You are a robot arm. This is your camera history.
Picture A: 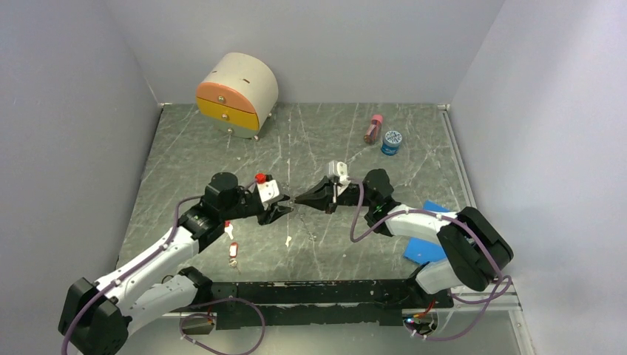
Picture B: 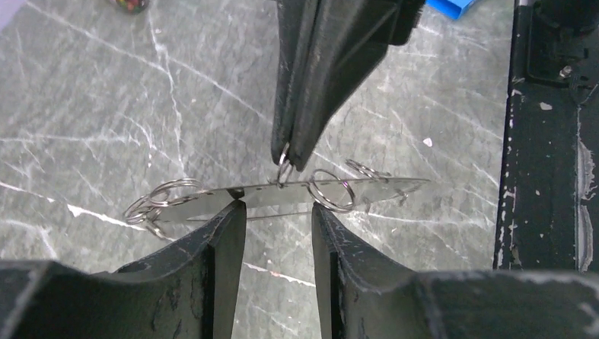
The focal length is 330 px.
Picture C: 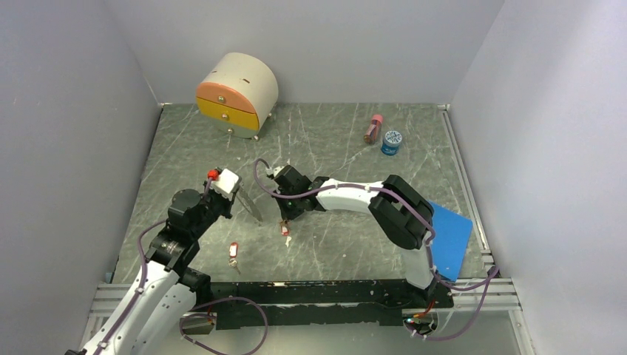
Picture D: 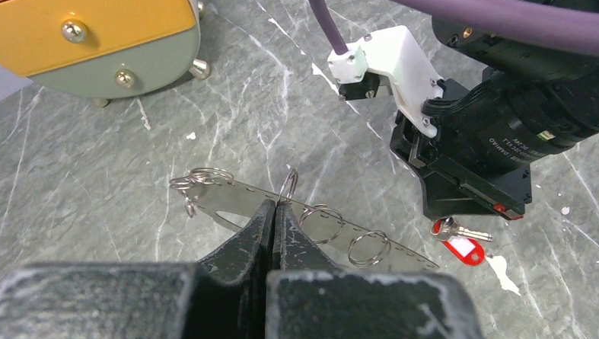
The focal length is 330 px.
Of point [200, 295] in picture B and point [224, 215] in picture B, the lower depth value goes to point [200, 295] in picture B.
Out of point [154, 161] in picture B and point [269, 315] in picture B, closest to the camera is point [269, 315] in picture B.
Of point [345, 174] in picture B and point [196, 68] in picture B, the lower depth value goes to point [345, 174] in picture B.
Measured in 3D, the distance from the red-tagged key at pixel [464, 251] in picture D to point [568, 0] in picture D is 23.0 cm.
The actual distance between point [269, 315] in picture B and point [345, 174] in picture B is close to 15.3 cm.
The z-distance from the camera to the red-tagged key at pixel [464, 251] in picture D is 29.8 cm.
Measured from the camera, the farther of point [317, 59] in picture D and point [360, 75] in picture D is point [317, 59] in picture D.
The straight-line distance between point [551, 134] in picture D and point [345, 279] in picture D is 19.1 cm.
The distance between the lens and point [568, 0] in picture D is 11.8 cm.
